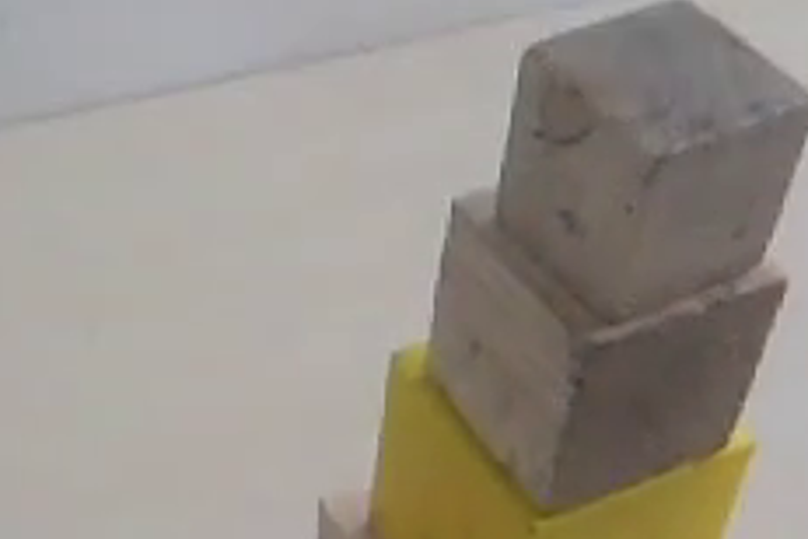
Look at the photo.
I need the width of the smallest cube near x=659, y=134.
Around 6.1 centimetres across.
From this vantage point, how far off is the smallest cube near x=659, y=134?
Approximately 30.4 centimetres.
